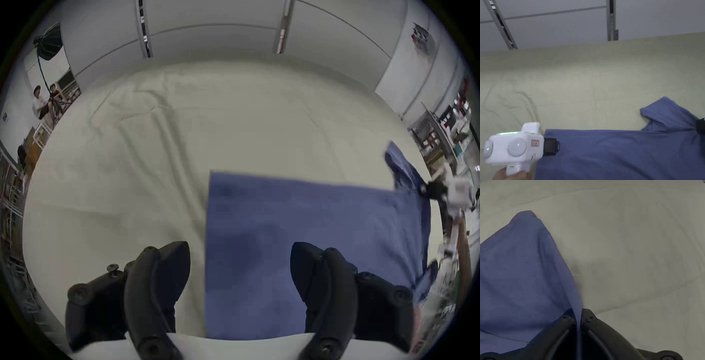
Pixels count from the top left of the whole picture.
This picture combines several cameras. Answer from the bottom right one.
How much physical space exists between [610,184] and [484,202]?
30.4cm

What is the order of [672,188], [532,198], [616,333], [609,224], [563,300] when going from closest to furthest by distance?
[616,333]
[563,300]
[609,224]
[532,198]
[672,188]

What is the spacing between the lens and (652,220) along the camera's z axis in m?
0.183

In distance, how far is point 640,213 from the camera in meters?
0.187

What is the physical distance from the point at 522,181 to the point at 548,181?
76mm

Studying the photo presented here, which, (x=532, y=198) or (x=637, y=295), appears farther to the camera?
(x=532, y=198)

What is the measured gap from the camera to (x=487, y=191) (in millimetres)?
219

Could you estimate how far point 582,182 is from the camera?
216mm

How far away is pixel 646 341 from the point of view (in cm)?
12.1

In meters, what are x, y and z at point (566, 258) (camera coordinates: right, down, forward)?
(-0.032, -0.015, 0.153)

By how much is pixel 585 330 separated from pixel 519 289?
0.313ft

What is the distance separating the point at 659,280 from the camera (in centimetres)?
14.7

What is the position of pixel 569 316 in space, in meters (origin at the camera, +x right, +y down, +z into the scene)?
(-0.017, 0.037, 0.094)

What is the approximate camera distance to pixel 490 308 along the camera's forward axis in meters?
0.115

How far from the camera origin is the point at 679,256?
161 mm

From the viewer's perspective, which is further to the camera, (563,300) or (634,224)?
(634,224)

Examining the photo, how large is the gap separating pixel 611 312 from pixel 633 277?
0.049 m

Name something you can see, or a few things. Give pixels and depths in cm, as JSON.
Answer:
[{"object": "raised sleeve", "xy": [511, 271], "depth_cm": 13.5}]
